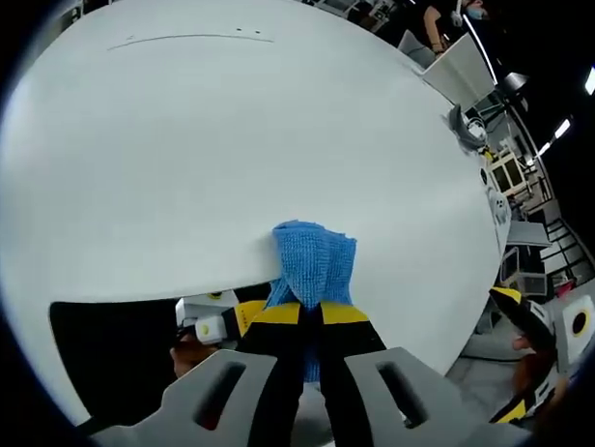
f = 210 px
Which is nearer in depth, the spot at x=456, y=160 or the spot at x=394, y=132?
The spot at x=394, y=132
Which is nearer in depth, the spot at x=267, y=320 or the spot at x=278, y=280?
The spot at x=267, y=320
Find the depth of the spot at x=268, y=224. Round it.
6 inches
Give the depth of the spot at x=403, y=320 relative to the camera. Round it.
7 inches
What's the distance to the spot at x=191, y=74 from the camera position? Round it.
7 inches
